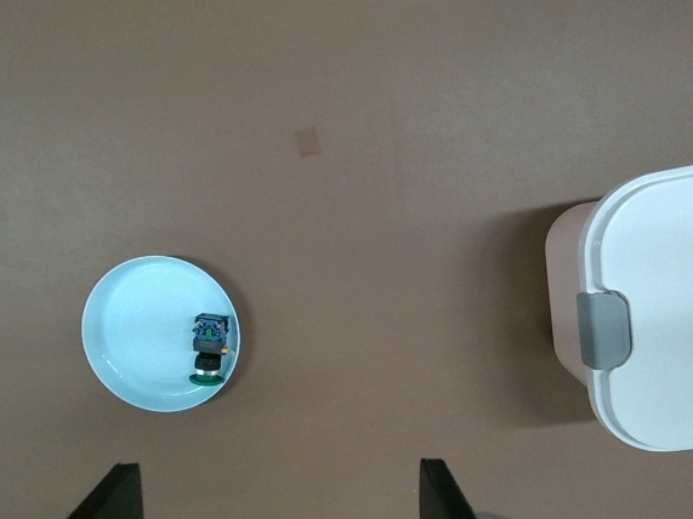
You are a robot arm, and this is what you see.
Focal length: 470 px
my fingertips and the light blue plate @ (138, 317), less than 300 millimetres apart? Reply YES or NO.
NO
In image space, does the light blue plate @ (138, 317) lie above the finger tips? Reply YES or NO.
YES
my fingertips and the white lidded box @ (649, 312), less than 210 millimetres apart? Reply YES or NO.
NO
